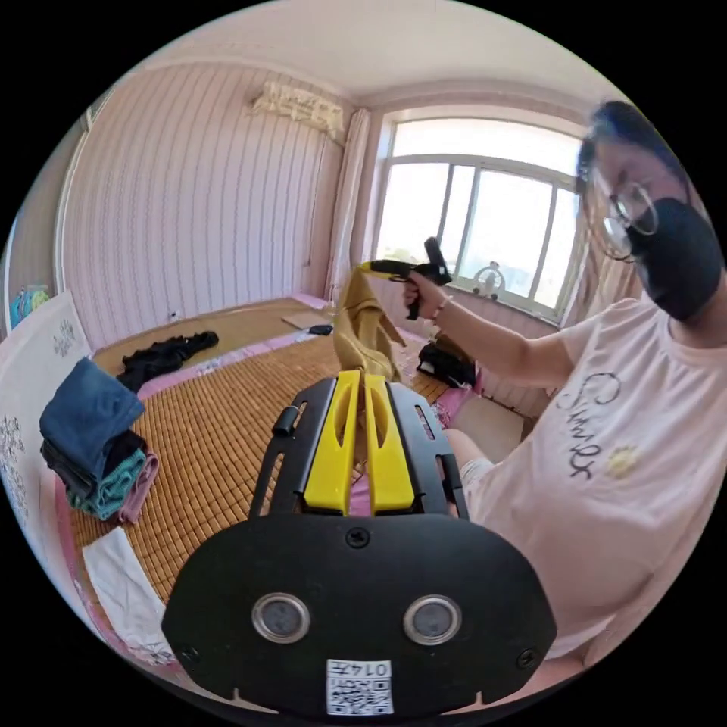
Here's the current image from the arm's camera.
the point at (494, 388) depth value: 74.6 inches
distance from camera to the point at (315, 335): 54.1 inches
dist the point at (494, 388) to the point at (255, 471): 83.0 inches
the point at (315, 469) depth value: 2.7 inches
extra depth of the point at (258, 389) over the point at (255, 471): 12.4 inches
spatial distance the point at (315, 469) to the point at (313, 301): 84.9 inches
